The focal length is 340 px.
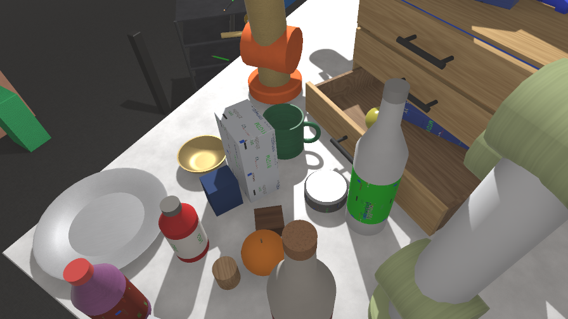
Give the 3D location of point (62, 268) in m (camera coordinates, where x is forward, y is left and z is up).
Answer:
(0.584, 0.379, -0.187)

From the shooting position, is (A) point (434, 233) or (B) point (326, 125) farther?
(B) point (326, 125)

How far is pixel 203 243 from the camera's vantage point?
588 millimetres

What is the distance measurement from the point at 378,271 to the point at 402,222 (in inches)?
8.32

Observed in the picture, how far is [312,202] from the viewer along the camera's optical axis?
63.7 cm

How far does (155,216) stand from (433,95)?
22.40 inches

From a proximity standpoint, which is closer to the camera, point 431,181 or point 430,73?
point 430,73

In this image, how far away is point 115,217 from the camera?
2.174 ft

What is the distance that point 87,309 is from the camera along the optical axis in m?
0.431

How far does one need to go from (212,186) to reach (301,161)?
8.45 inches

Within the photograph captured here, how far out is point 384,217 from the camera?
57.8 centimetres

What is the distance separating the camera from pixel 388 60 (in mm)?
700

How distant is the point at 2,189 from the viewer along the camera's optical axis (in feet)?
6.104

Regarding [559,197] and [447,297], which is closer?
[559,197]

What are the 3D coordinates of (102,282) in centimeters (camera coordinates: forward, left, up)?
(43.3, 23.1, -15.7)

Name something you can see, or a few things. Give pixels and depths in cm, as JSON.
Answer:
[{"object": "mug", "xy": [291, 137], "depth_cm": 69.9}, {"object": "block", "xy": [269, 219], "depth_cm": 61.1}, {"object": "can", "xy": [326, 190], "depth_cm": 64.2}, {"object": "plate", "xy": [100, 220], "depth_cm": 66.0}]

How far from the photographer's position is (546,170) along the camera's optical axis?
0.851 feet

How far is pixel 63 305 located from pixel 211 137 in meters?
0.407
